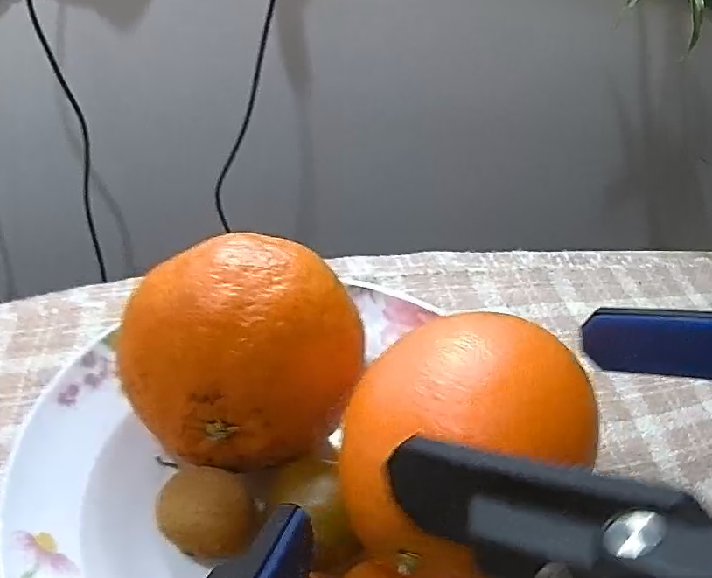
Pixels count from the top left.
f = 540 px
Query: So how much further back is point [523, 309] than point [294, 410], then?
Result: about 117 millimetres
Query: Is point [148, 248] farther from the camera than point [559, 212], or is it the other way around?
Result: point [559, 212]
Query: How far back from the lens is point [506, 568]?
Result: about 64 millimetres
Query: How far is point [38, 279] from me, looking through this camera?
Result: about 428 millimetres
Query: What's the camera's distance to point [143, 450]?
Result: about 168 millimetres
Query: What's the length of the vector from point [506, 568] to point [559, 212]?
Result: about 498 millimetres
